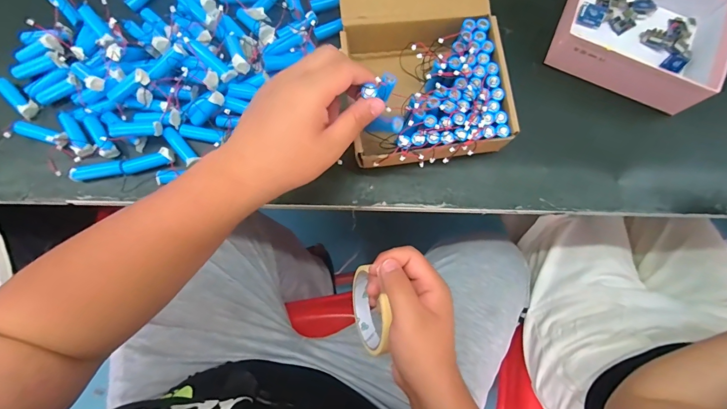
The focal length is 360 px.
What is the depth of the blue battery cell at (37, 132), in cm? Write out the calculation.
Endpoints: (12, 124), (59, 140)
True size ≈ 5.4 cm
Size in the image = √((59 - 12)² + (140 - 124)²) = 50 px
Distance = focal length · true size / size in the image = 360 · 5.4 / 50 = 38.9 cm
